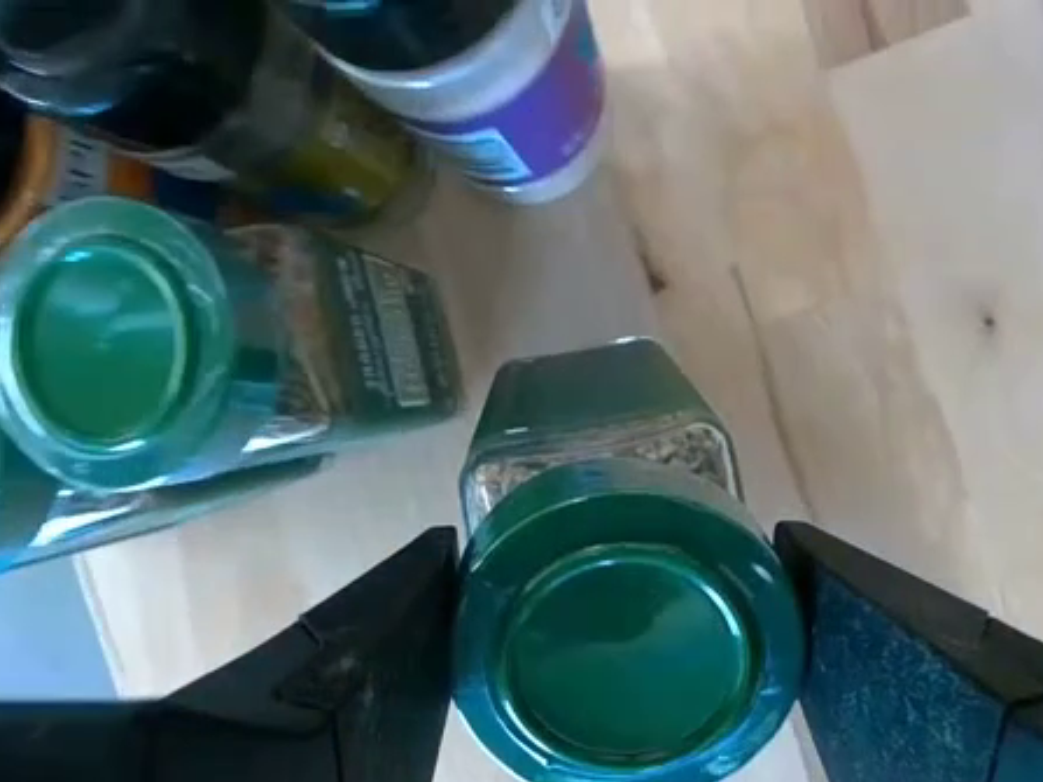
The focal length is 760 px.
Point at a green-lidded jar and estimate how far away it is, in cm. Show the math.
Location: (155, 341)
Opposite edges: (198, 223), (233, 468)
Span in the image = √((233 − 198)² + (468 − 223)²) = 247 px
True span ≈ 3.8 cm
Distance from the camera = focal length × true span / span in the image = 760 × 3.8 / 247 = 11.7 cm
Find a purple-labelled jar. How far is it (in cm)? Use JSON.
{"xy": [500, 106], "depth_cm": 14.0}
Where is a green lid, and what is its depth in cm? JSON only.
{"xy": [631, 643], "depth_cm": 9.1}
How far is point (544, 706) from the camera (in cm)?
9.3
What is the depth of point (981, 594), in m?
0.230
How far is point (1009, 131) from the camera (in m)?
0.222
